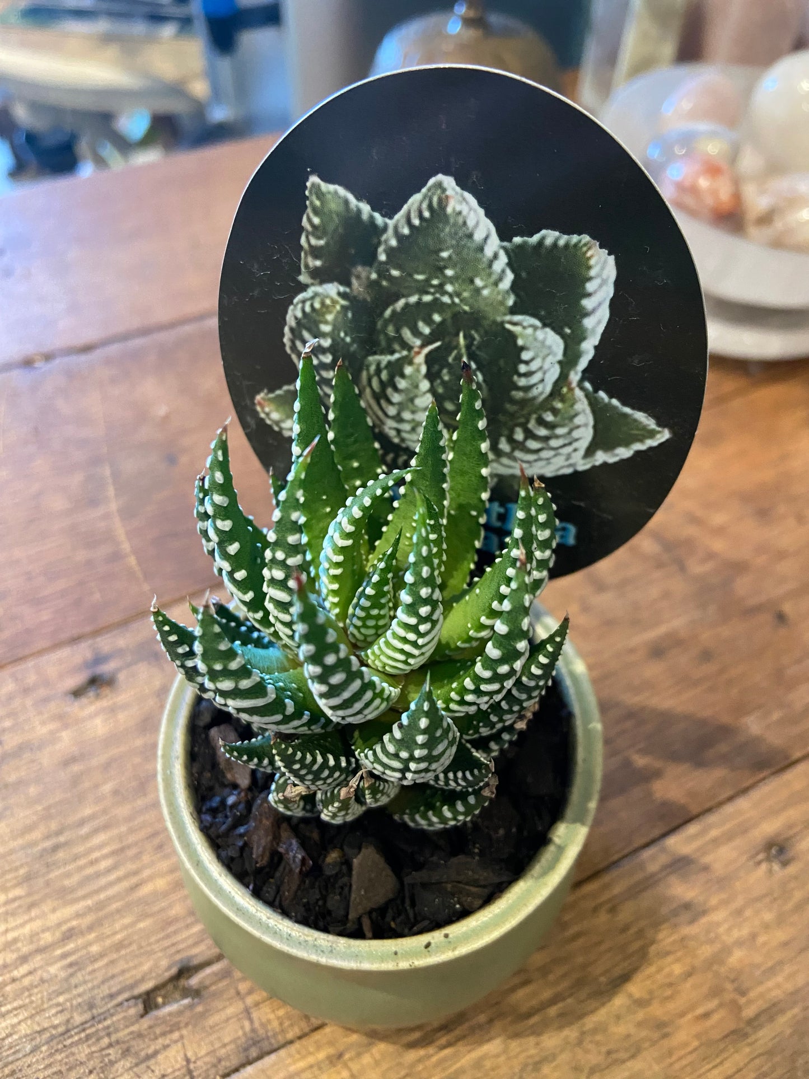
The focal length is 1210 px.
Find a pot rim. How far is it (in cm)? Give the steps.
Position in the image: (387, 948)
Endpoints: (183, 868), (591, 819)
Size in pixels = √((591 − 183)² + (868 − 819)²) = 411 px
Real size ≈ 6.8 cm
Distance from the camera = focal length × real size ÷ size in pixels = 1210 × 6.8 ÷ 411 = 20.0 cm
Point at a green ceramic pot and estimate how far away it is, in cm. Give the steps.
Position in the image: (384, 961)
Endpoints: (203, 923), (572, 874)
Size in pixels = √((572 − 203)² + (923 − 874)²) = 372 px
Real size ≈ 6.1 cm
Distance from the camera = focal length × real size ÷ size in pixels = 1210 × 6.1 ÷ 372 = 19.8 cm
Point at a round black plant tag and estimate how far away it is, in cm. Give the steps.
Position in the image: (473, 283)
Endpoints: (266, 158), (693, 429)
Size in pixels = √((693 − 266)² + (429 − 158)²) = 506 px
Real size ≈ 8.2 cm
Distance from the camera = focal length × real size ÷ size in pixels = 1210 × 8.2 ÷ 506 = 19.6 cm
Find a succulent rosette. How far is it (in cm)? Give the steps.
Position in the image: (369, 615)
Endpoints: (347, 369), (399, 818)
Size in pixels = √((399 − 347)² + (818 − 369)²) = 452 px
Real size ≈ 6.9 cm
Distance from the camera = focal length × real size ÷ size in pixels = 1210 × 6.9 ÷ 452 = 18.5 cm
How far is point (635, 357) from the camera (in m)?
0.19
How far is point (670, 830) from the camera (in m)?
0.25
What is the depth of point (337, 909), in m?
0.20
